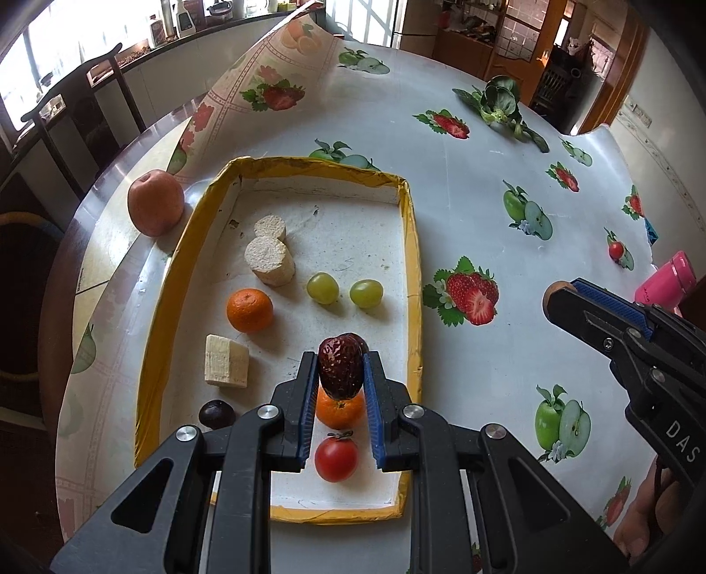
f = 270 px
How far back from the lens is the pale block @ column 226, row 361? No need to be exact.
Maybe 0.17 m.
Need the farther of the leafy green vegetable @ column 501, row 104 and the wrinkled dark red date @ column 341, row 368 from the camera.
The farther one is the leafy green vegetable.
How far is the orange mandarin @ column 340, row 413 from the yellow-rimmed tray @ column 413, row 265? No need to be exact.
About 0.13 m, straight-line.
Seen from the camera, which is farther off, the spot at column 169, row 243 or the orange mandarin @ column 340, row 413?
Looks like the spot at column 169, row 243.
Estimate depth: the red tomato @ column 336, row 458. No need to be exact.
I'd estimate 0.15 m.
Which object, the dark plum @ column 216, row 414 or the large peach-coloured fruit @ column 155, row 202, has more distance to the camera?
Farther: the large peach-coloured fruit
